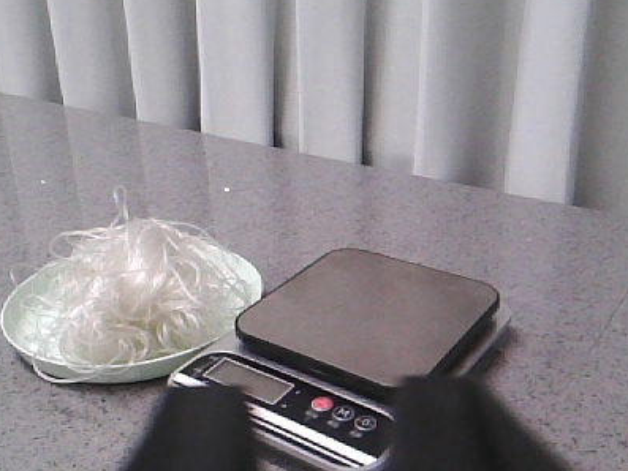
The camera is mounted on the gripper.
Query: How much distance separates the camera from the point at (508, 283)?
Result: 61.6 cm
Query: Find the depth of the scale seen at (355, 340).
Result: 47.9 cm
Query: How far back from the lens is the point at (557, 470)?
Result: 8.9 cm
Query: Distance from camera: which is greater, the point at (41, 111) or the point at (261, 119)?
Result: the point at (41, 111)
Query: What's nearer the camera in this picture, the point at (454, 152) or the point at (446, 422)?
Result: the point at (446, 422)
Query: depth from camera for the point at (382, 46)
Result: 84.0 cm
